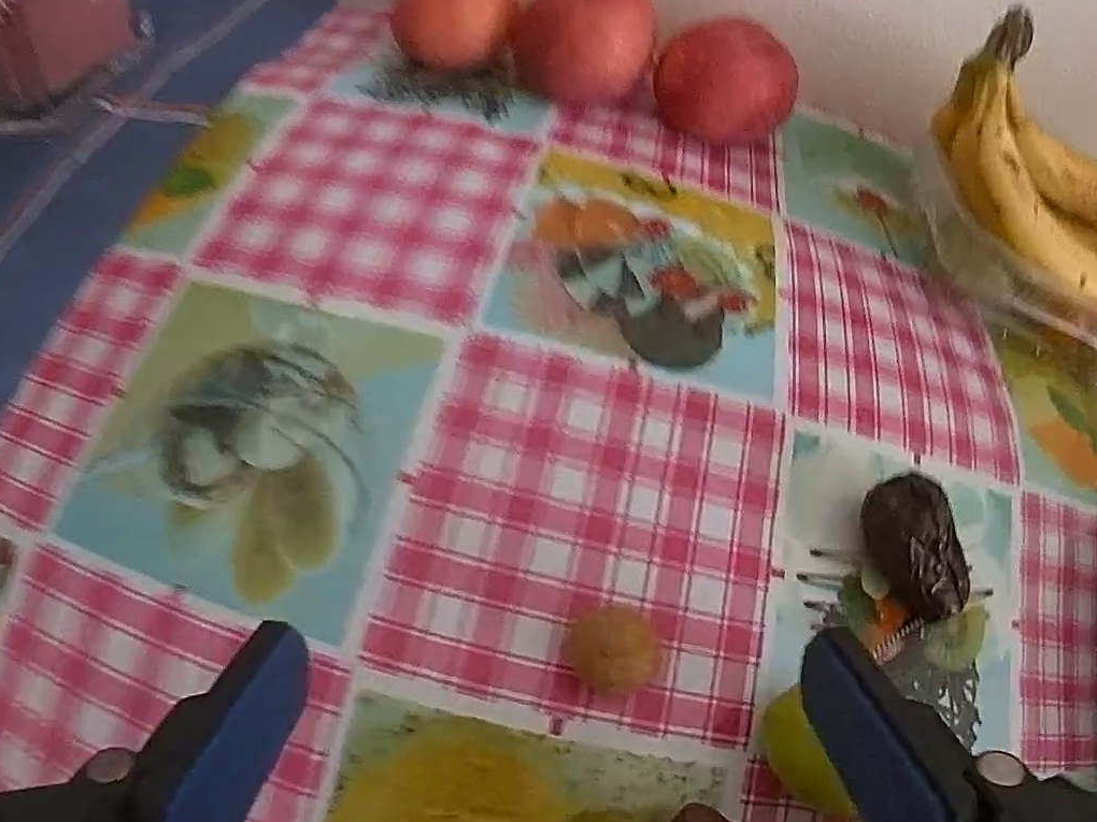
Which side of the green fruit @ (792, 745) do I nudge, left or right, so it ends up farther from the middle of the image? left
If the green fruit @ (792, 745) and the small brown round fruit @ (612, 652) are sorted by x with reverse=False, which ends up last, the small brown round fruit @ (612, 652) or the green fruit @ (792, 745)? the green fruit
